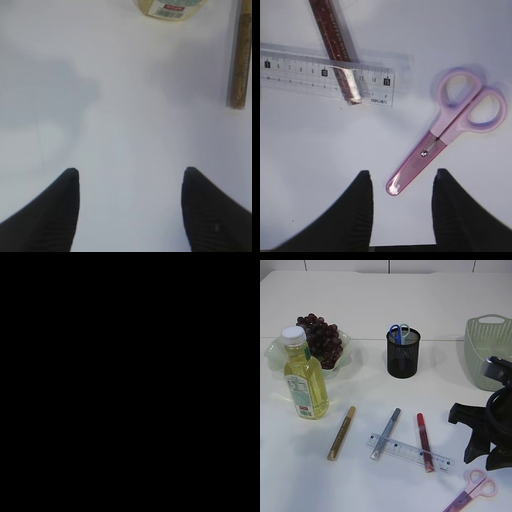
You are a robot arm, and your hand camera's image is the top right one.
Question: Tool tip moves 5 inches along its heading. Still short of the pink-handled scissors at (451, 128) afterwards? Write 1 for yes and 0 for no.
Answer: 0

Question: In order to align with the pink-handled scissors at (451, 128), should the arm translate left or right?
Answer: right

